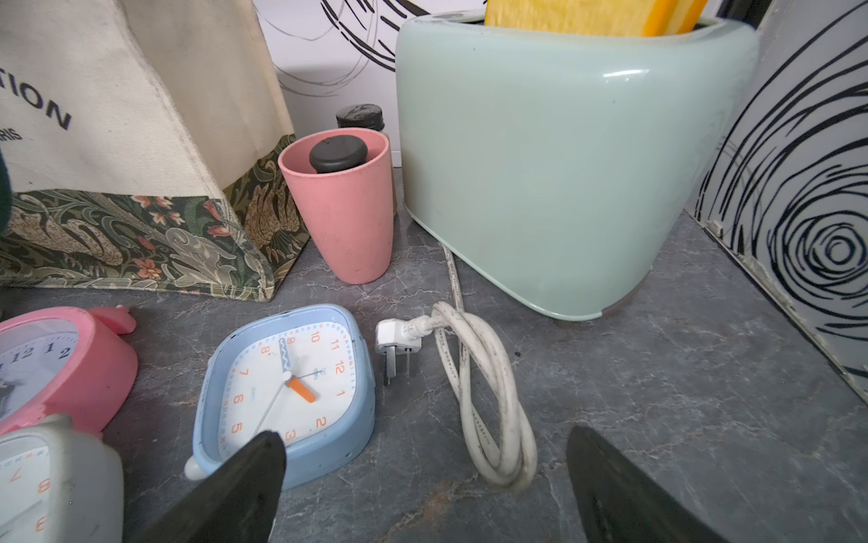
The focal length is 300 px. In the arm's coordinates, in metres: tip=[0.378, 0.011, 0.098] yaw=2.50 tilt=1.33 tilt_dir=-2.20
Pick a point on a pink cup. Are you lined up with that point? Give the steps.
Pink cup: at (342, 200)
Spot straight below the gripper: (435, 523)
Gap right in the picture ≈ -0.057 m
Gap up in the picture ≈ 0.143 m
Picture right, in the arm's axes = (cos(yaw), sin(yaw)) = (cos(2.50), sin(2.50)) = (-0.801, 0.598)
Picture up, in the arm's axes = (-sin(yaw), cos(yaw)) = (-0.598, -0.801)
Move = gap right × picture right + gap up × picture up = -0.057 × (-0.801, 0.598) + 0.143 × (-0.598, -0.801) = (-0.040, -0.149) m
Goal = tip + move = (0.378, 0.011) + (-0.040, -0.149) = (0.338, -0.138) m
Distance to move = √((-0.040)² + (-0.149)²) = 0.154 m
Lined up (within 0.02 m)? 0.154 ≥ 0.02, so no
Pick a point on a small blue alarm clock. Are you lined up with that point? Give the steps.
Small blue alarm clock: at (290, 374)
Spot straight below the gripper: (435, 523)
Gap right in the picture ≈ -0.084 m
Gap up in the picture ≈ 0.059 m
Picture right, in the arm's axes = (cos(yaw), sin(yaw)) = (cos(2.50), sin(2.50)) = (-0.801, 0.598)
Picture up, in the arm's axes = (-sin(yaw), cos(yaw)) = (-0.598, -0.801)
Move = gap right × picture right + gap up × picture up = -0.084 × (-0.801, 0.598) + 0.059 × (-0.598, -0.801) = (0.032, -0.097) m
Goal = tip + move = (0.378, 0.011) + (0.032, -0.097) = (0.410, -0.086) m
Distance to move = √(0.032² + (-0.097)²) = 0.102 m
Lined up (within 0.02 m)? 0.102 ≥ 0.02, so no
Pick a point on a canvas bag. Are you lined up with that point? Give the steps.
Canvas bag: at (146, 127)
Spot straight below the gripper: (435, 523)
Gap right in the picture ≈ -0.167 m
Gap up in the picture ≈ 0.149 m
Picture right, in the arm's axes = (cos(yaw), sin(yaw)) = (cos(2.50), sin(2.50)) = (-0.801, 0.598)
Picture up, in the arm's axes = (-sin(yaw), cos(yaw)) = (-0.598, -0.801)
Move = gap right × picture right + gap up × picture up = -0.167 × (-0.801, 0.598) + 0.149 × (-0.598, -0.801) = (0.045, -0.219) m
Goal = tip + move = (0.378, 0.011) + (0.045, -0.219) = (0.423, -0.208) m
Distance to move = √(0.045² + (-0.219)²) = 0.224 m
Lined up (within 0.02 m)? 0.224 ≥ 0.02, so no
